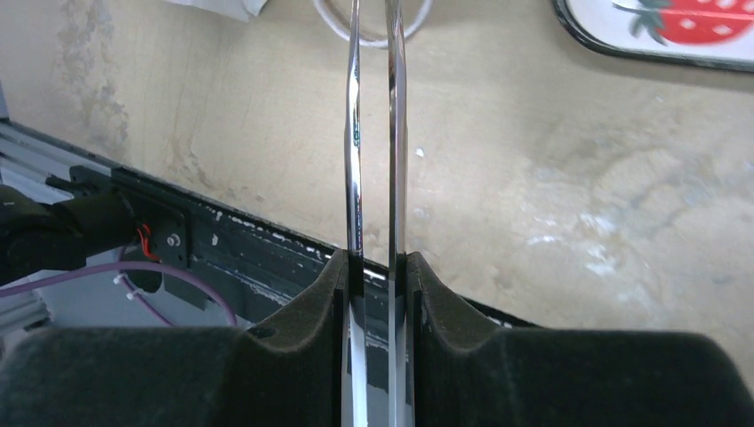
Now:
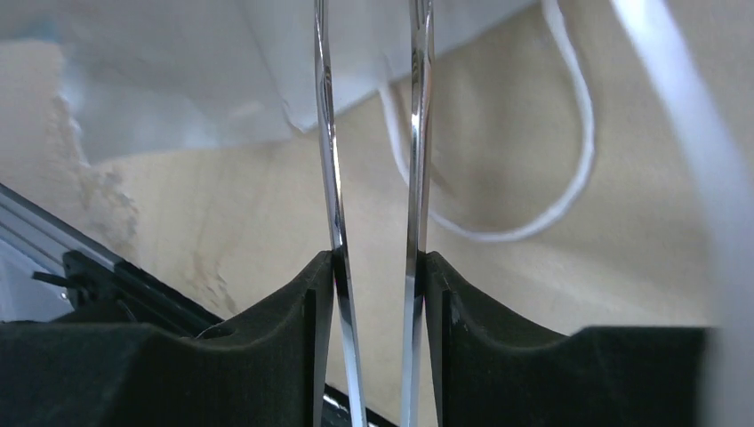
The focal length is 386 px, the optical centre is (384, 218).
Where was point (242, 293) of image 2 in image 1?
[209, 162]
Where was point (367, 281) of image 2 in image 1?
[293, 121]
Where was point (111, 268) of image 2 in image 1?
[109, 173]
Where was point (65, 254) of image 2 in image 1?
[71, 168]
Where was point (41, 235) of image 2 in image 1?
[51, 161]
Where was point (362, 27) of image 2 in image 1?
out of view
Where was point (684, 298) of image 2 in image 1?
[480, 70]
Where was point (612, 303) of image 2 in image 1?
[442, 88]
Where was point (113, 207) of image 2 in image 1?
[109, 117]
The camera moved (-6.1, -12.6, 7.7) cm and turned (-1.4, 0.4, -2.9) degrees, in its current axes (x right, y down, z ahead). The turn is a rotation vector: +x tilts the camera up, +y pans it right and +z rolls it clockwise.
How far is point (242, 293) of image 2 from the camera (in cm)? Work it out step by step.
Match in image 1: (209, 162)
Lens distortion: small
Corrected for the turn = (209, 162) rotated by (1.4, -0.4, 2.9) degrees = (208, 143)
Disparity in y = 143 - 293 = -150 px
Pixels from centre = 143 - 218 = -75 px
Depth = (focal length * move down - pixels from centre * move ahead) / disparity = (386 * (-12.6) - (-75) * 7.7) / (-150) = (-4863.6 - (-577.5)) / (-150) = -4286.1 / (-150) = 28.6 cm
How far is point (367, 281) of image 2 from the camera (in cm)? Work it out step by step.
Match in image 1: (293, 121)
Lens distortion: small
Corrected for the turn = (293, 121) rotated by (1.4, -0.4, 2.9) degrees = (295, 106)
Disparity in y = 106 - 281 = -175 px
Pixels from centre = 106 - 218 = -112 px
Depth = (focal length * move down - pixels from centre * move ahead) / disparity = (386 * (-12.6) - (-112) * 7.7) / (-175) = (-4863.6 - (-862.4)) / (-175) = -4001.2 / (-175) = 22.9 cm
